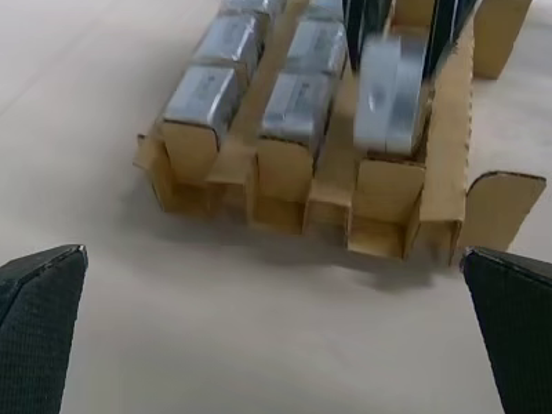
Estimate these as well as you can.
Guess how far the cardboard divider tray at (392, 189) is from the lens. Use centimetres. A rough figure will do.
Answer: approx. 23 cm
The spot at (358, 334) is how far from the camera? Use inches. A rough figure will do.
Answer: approx. 8 in
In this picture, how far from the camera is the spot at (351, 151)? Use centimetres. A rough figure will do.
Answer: approx. 23 cm
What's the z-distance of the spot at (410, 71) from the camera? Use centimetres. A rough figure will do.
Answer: approx. 21 cm
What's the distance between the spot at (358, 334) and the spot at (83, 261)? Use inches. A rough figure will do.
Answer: approx. 5 in
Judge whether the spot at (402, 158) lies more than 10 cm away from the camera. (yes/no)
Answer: yes
